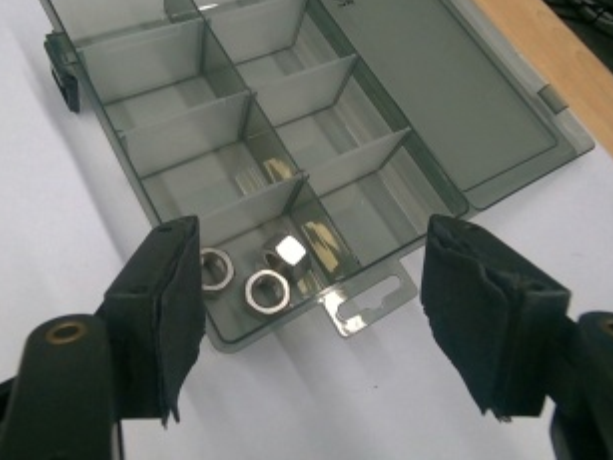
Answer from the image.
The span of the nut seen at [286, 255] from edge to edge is 24 mm.
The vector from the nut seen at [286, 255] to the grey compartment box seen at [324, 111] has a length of 104 mm.
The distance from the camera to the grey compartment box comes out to 259 mm.
